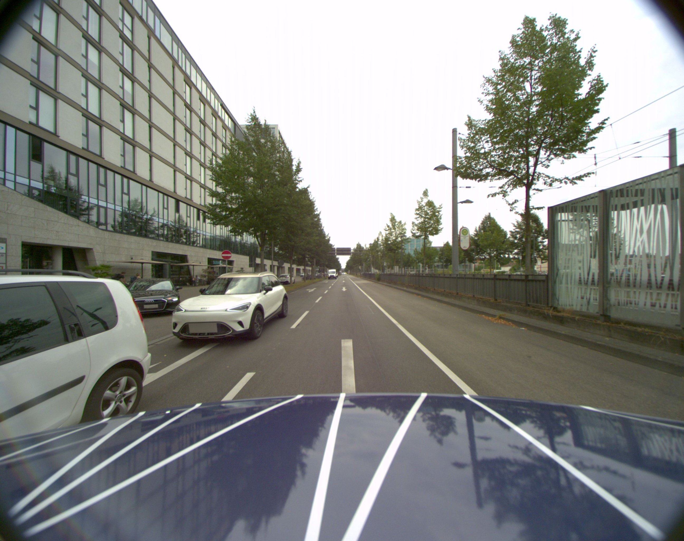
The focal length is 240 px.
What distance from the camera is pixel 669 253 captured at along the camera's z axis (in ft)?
12.8

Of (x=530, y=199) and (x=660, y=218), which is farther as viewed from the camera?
(x=530, y=199)

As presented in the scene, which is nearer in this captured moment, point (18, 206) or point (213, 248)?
point (18, 206)

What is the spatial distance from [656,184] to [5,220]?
1024 inches

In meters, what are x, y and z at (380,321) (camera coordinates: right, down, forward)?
(1.27, 1.63, 8.11)

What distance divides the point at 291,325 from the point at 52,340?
587 centimetres

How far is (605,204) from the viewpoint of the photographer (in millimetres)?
4883

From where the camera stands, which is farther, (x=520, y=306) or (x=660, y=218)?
(x=520, y=306)

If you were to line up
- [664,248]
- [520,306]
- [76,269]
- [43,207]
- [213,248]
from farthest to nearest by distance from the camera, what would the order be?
[213,248] → [76,269] → [43,207] → [520,306] → [664,248]

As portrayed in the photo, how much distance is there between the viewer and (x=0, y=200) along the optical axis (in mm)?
13244

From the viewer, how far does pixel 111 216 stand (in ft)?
65.6

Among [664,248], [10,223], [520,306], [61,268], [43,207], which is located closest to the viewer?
[664,248]

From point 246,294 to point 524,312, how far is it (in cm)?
857

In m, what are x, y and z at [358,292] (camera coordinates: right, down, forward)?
(1.24, 1.57, 20.01)

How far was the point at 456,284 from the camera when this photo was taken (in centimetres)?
1132

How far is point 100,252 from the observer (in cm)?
1866

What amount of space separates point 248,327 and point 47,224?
2006cm

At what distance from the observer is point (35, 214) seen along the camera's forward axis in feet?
48.4

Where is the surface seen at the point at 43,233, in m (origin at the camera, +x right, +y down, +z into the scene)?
(-18.90, -2.52, 15.15)

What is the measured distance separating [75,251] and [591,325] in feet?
95.4

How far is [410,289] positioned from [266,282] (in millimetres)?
13630

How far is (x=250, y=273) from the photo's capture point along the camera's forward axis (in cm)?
4858

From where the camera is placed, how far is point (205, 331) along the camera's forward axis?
4.91m
